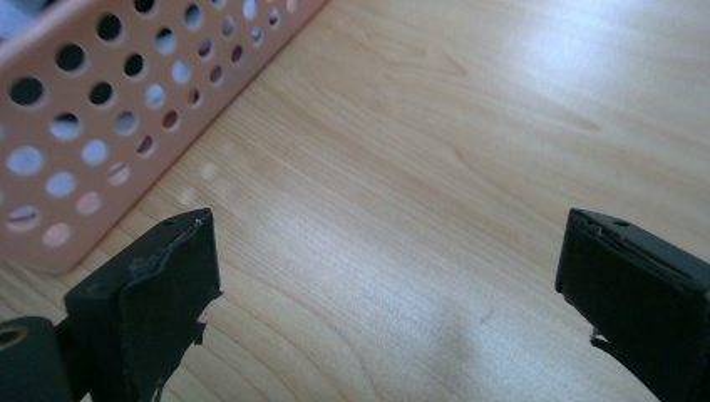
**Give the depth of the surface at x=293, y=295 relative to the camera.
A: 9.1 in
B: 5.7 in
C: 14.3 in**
B

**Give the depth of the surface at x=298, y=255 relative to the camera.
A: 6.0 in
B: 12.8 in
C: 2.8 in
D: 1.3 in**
A

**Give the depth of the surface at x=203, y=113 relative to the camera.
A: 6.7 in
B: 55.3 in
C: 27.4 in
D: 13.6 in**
A

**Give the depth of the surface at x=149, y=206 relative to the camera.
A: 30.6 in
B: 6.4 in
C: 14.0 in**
B

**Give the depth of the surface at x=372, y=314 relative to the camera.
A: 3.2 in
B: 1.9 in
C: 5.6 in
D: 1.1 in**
C

